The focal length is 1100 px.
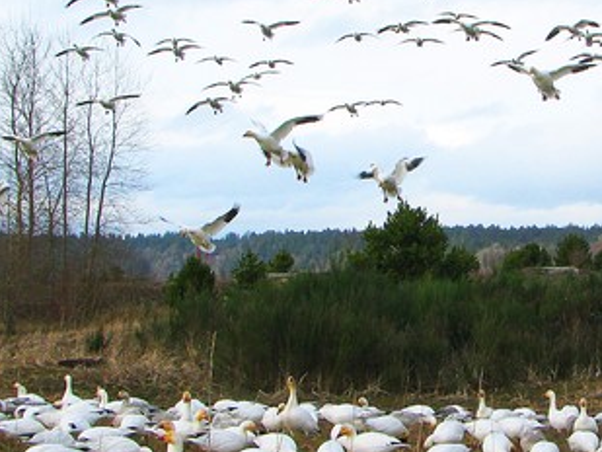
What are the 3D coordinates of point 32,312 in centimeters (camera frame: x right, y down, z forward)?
(-791, 256, 3355)

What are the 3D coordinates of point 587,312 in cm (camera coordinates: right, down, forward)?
(492, 150, 1870)

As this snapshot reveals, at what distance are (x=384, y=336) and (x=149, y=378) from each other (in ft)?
11.7

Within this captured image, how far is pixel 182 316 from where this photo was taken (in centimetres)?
1976

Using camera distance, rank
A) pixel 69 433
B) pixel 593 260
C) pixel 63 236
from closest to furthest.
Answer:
1. pixel 69 433
2. pixel 63 236
3. pixel 593 260

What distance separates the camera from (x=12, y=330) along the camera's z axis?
29.7 m

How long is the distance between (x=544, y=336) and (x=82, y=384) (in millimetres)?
7178

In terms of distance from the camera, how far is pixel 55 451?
832cm

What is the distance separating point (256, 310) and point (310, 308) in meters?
0.86

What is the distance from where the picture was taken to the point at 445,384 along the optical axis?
1631 cm

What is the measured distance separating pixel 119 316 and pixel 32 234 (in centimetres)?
656

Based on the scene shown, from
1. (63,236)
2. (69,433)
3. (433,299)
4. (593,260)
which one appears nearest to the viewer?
(69,433)

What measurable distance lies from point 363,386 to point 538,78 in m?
5.42

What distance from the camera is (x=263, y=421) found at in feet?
35.0

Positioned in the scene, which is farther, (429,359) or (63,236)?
(63,236)

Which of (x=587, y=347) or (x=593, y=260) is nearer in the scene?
(x=587, y=347)

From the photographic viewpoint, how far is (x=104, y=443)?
8.21 metres

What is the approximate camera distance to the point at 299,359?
16.0 meters

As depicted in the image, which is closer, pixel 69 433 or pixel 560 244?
pixel 69 433

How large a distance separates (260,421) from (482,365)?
20.5 feet

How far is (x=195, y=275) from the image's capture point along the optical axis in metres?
30.9

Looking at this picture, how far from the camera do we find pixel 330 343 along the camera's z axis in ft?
53.4

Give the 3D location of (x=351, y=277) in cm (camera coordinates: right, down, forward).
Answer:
(92, 93, 1991)
